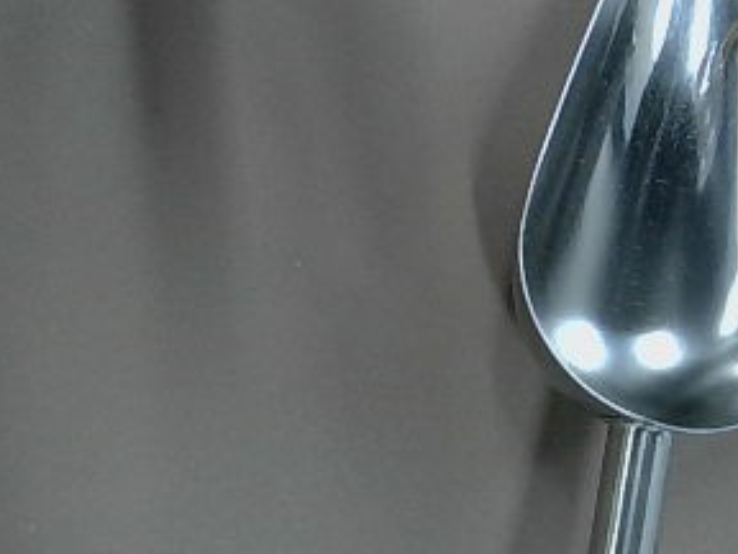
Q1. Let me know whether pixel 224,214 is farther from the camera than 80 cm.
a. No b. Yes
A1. a.

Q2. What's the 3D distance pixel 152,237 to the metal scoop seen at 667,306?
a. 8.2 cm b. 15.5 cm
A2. b.

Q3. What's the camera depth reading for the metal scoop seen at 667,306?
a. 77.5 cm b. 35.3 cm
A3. b.

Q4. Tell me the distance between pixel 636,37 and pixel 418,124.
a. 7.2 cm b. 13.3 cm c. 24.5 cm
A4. a.

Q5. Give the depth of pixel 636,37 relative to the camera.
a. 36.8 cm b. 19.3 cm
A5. a.

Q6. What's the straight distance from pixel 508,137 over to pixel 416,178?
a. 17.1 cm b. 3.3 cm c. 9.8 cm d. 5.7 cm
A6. b.

